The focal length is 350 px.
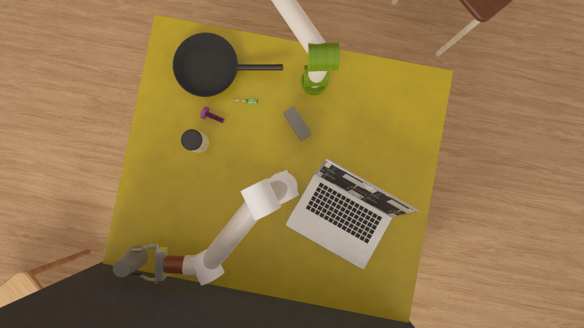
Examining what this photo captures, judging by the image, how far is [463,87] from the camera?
1.920 meters

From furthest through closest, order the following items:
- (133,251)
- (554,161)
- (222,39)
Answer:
(554,161), (222,39), (133,251)

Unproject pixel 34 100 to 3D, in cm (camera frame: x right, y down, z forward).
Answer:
(-143.2, -35.3, 192.0)

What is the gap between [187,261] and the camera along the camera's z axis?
1103mm

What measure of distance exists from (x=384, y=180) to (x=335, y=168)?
28.5 centimetres

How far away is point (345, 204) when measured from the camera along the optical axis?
128.1 cm

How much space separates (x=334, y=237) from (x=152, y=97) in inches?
34.00

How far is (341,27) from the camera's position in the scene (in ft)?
6.340

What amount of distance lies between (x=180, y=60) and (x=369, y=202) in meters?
0.875

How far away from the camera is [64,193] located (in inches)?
74.86

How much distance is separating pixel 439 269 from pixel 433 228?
0.228 meters

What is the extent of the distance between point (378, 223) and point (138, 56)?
1573 mm

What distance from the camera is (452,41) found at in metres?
1.730

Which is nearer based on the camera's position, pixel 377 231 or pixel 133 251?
pixel 133 251

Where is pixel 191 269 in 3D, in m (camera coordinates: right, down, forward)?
(-0.318, 0.336, 1.097)

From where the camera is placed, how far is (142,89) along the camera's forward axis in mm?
1310

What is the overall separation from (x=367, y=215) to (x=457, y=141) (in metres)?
0.948

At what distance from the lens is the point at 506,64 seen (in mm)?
1924

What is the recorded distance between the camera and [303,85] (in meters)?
1.276

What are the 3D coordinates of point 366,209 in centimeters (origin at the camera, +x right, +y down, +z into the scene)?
(27.7, 16.8, 128.0)

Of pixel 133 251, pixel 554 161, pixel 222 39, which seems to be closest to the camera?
pixel 133 251

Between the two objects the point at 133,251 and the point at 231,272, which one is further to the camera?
the point at 231,272
